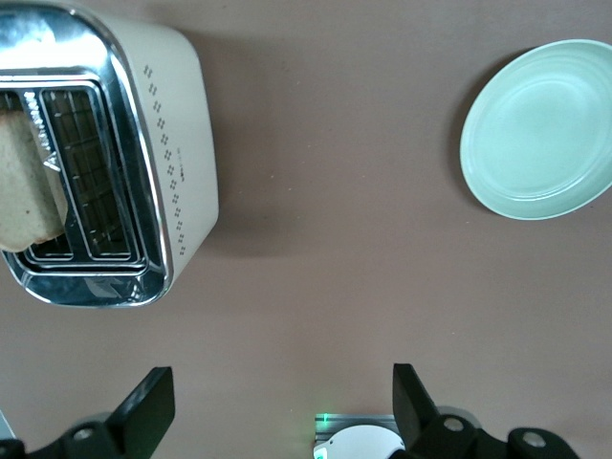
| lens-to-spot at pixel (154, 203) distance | 30.5 cm |
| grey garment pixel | can't see any grey garment |
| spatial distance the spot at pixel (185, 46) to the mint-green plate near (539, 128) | 40.7 cm |
